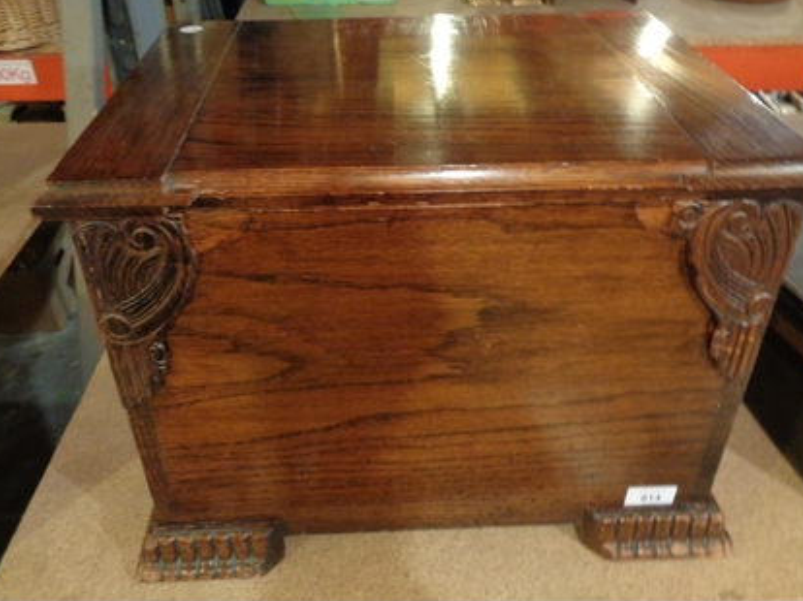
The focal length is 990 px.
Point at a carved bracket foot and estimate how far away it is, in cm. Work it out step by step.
Location: (656, 532)
Edge pixels: (578, 534), (726, 532)
Apparent size = sqrt((726 - 578)**2 + (534 - 532)**2) = 148 px
True size ~ 10.8 cm
Distance from the camera = focal length * true size / apparent size = 990 * 10.8 / 148 = 72.2 cm
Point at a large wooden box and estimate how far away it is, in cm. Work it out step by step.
Location: (433, 276)
Edge pixels: (96, 293), (788, 253)
Apparent size = sqrt((788 - 96)**2 + (293 - 253)**2) = 693 px
True size ~ 46.2 cm
Distance from the camera = focal length * true size / apparent size = 990 * 46.2 / 693 = 66.0 cm
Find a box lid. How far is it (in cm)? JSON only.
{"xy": [427, 117], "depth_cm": 66.0}
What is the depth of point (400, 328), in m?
0.652
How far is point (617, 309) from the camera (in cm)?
65.1
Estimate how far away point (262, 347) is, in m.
0.654
